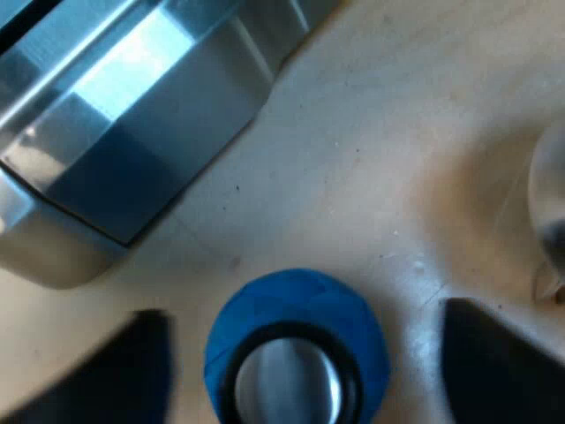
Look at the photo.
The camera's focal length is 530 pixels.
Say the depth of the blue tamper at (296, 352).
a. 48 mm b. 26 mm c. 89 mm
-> c
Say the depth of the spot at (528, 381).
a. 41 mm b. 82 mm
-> b
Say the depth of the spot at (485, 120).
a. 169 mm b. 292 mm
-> a
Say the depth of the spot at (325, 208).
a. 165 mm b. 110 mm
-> a
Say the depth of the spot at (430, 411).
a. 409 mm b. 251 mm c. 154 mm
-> c
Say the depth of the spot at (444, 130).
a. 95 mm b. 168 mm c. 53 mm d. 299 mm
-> b
